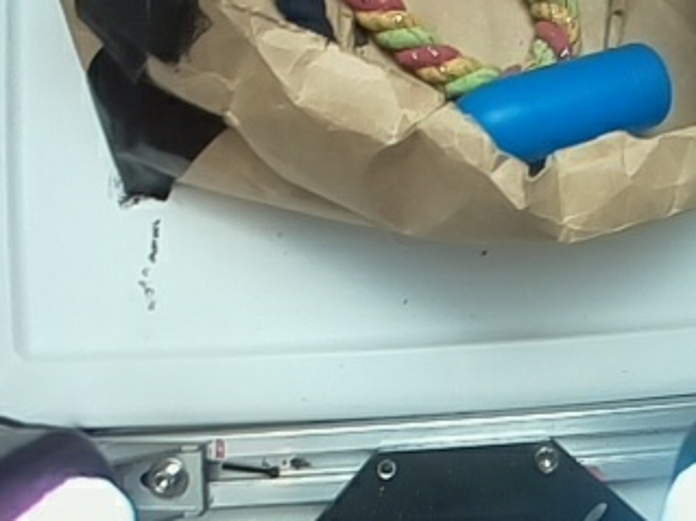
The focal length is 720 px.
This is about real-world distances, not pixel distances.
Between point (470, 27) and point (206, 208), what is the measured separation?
132mm

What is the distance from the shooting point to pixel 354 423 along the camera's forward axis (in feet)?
0.945

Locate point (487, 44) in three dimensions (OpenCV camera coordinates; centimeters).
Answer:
(5.8, -8.9, 29.2)

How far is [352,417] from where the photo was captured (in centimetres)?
28.8

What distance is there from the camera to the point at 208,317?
11.40 inches

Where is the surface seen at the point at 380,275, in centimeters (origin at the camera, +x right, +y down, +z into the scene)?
(1.3, 0.6, 28.8)

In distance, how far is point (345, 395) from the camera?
0.940ft

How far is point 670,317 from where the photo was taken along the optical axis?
0.932 ft

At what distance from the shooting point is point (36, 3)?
0.964 feet

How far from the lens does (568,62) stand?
0.262 m

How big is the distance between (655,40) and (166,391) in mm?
245

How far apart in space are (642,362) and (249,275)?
160mm

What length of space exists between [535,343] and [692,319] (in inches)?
2.56

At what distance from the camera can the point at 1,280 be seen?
0.959 ft

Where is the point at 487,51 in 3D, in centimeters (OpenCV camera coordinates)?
(5.8, -8.6, 29.2)

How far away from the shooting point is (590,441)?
0.283m

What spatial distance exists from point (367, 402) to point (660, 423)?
116 millimetres

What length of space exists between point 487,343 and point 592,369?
0.141 feet
